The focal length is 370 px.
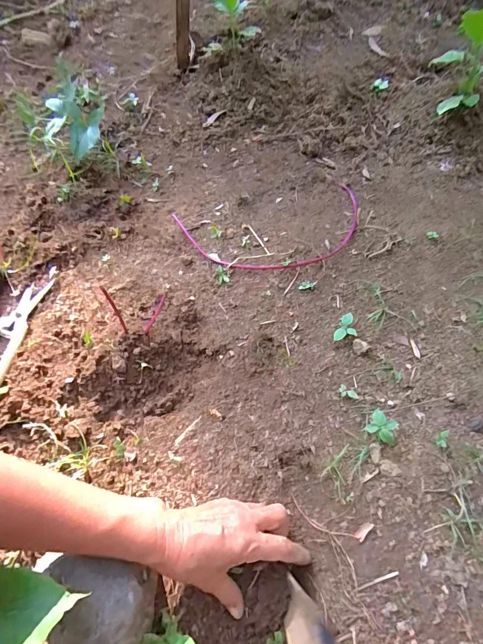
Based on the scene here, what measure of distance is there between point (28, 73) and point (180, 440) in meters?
0.974

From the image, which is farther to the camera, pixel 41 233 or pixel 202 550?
pixel 41 233

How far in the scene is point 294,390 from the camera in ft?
1.526

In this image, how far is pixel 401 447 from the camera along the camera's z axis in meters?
0.418

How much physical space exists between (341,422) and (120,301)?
344 mm

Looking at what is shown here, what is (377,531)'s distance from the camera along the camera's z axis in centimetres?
38.6

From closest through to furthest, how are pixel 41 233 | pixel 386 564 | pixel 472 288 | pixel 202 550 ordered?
1. pixel 202 550
2. pixel 386 564
3. pixel 472 288
4. pixel 41 233

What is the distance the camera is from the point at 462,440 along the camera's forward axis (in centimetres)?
41.8

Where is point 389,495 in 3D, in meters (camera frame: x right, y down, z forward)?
(0.158, 0.186, 0.399)

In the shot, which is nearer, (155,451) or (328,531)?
(328,531)

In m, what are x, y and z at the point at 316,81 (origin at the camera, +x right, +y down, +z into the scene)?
(0.147, -0.470, 0.726)

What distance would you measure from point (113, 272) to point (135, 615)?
1.384ft

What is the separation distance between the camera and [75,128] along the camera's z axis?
605 millimetres

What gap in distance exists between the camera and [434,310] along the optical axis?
0.502 m

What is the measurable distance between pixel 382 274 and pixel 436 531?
320 millimetres

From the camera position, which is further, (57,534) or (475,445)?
(475,445)

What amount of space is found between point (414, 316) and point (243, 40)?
667 millimetres

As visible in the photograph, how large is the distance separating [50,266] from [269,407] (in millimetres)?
396

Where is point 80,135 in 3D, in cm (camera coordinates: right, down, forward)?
(-26.2, -30.4, 60.8)

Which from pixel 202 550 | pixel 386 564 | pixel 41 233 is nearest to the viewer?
pixel 202 550

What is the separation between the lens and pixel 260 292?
0.527 m

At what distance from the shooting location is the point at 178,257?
563 millimetres

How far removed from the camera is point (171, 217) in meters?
0.602
